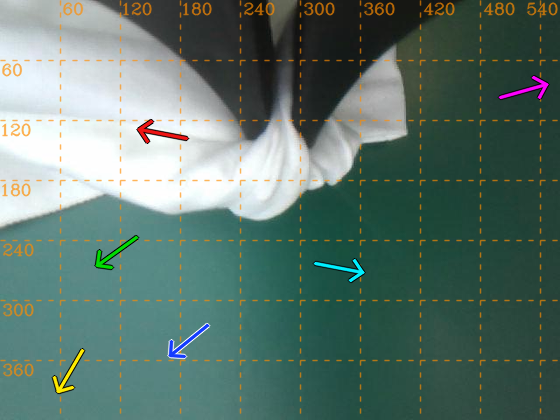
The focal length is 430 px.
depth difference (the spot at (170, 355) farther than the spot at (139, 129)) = 2.9 cm.
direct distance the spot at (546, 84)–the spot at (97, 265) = 19.1 cm.
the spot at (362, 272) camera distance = 17.3 cm.
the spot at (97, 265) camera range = 15.8 cm.
